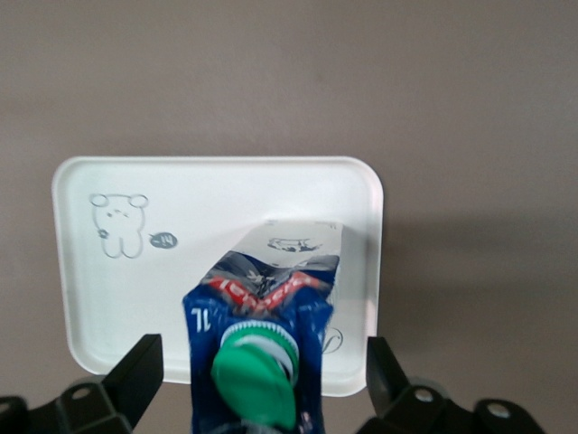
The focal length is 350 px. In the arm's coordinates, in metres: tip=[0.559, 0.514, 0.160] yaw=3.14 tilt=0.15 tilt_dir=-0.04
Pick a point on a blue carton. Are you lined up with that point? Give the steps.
Blue carton: pixel (263, 307)
Where the gripper would land: (268, 345)
Gap right in the image ≈ 0.006 m
Gap up in the image ≈ 0.031 m
Image right, in the arm's axes = (cos(yaw), sin(yaw)) = (cos(3.14), sin(3.14)) = (-1.000, 0.002)
Image up, in the arm's axes = (-sin(yaw), cos(yaw)) = (-0.002, -1.000)
Move = gap right × image right + gap up × image up = 0.006 × (-1.000, 0.002) + 0.031 × (-0.002, -1.000) = (-0.006, -0.031) m
New position = tip + move = (0.559, 0.514) + (-0.006, -0.031) = (0.553, 0.483) m
Length of the move = √((-0.006)² + (-0.031)²) = 0.032 m
Lined up (within 0.02 m)? 0.032 ≥ 0.02, so no
